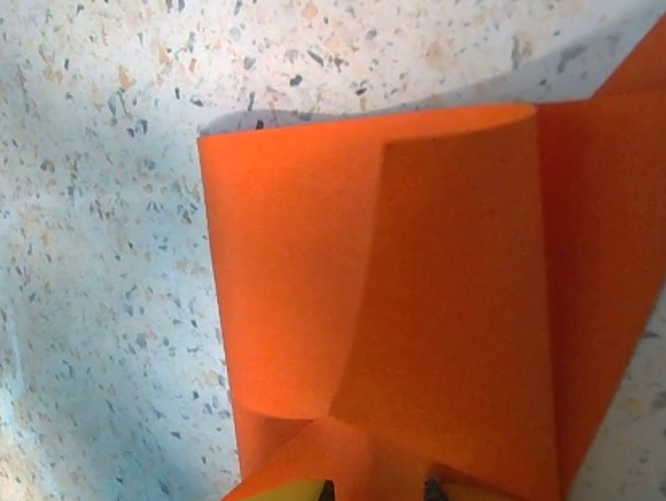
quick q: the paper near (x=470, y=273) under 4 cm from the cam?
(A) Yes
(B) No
(B)

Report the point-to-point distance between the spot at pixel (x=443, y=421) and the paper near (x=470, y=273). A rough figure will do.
2 cm

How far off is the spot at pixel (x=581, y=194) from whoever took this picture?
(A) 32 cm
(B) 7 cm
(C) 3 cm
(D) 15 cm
(B)

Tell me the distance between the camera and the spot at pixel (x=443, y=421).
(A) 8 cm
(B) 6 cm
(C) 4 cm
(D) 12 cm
(A)

